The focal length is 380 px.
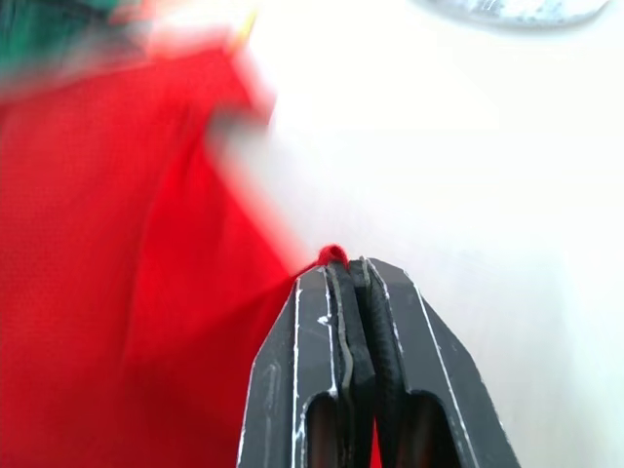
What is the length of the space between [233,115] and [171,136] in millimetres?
36

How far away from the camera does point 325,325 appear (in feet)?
0.215

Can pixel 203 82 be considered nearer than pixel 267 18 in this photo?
Yes

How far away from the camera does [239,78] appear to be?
23.0cm

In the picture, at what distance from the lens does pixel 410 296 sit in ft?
0.233

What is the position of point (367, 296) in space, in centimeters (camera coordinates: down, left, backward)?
(1.3, -1.1, -7.5)

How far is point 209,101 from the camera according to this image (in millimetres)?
216

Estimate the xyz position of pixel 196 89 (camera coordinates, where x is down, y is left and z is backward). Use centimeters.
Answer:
(-8.4, 6.7, -22.0)

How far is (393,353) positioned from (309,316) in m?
0.016

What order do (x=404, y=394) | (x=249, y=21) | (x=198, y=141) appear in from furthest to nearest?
(x=249, y=21) → (x=198, y=141) → (x=404, y=394)

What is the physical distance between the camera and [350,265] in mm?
85

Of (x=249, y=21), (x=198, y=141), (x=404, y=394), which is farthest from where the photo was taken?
(x=249, y=21)

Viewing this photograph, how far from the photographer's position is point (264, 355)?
2.47 inches

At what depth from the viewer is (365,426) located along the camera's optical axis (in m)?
0.061

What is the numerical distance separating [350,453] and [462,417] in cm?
1.9

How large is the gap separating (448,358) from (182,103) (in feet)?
0.663

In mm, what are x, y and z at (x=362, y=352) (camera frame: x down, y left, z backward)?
(20, -8, -62)

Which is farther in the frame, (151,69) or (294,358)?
(151,69)

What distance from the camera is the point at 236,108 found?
21.6 centimetres

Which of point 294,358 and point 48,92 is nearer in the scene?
point 294,358

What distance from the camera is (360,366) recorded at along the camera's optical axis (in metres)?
0.060

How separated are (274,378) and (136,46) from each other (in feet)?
0.880

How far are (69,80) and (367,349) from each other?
0.253 meters
